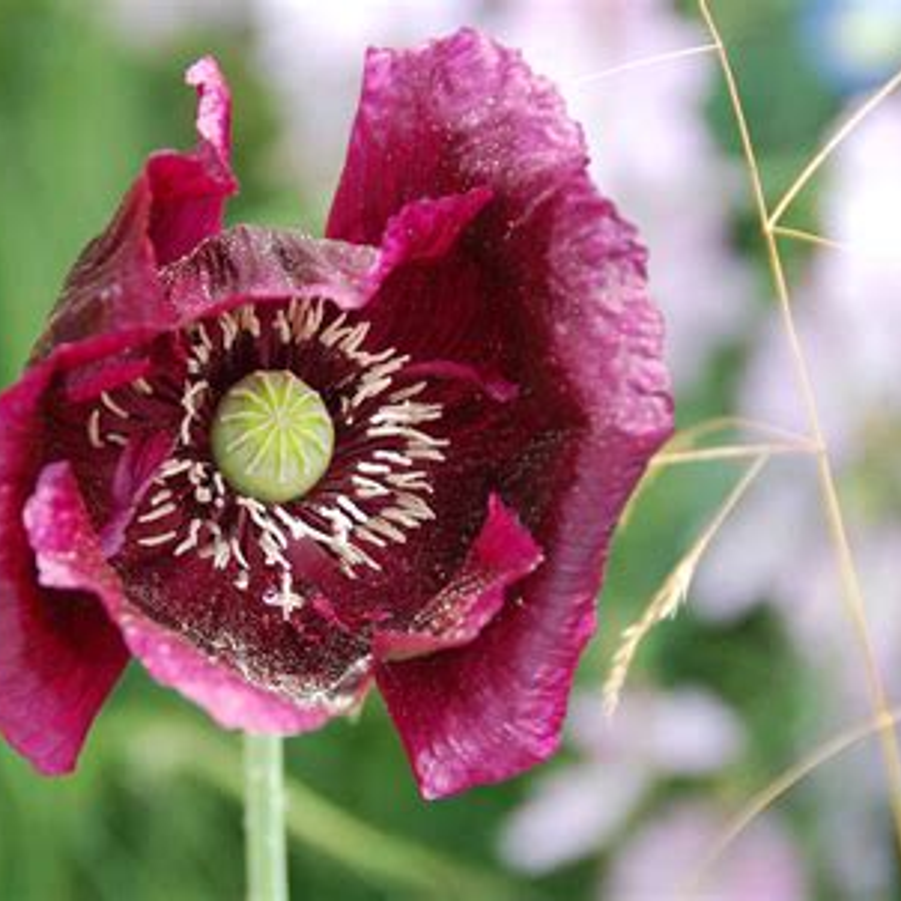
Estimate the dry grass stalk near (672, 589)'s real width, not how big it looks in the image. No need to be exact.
3 millimeters
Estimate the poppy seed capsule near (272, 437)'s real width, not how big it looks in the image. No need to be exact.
14 millimeters
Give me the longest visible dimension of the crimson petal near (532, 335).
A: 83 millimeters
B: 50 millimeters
A
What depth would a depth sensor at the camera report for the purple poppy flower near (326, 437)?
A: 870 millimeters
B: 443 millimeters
B
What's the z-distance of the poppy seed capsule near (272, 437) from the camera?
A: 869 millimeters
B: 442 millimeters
B
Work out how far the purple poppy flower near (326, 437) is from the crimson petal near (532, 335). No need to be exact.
28 millimeters
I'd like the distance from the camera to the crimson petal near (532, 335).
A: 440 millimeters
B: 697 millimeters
A
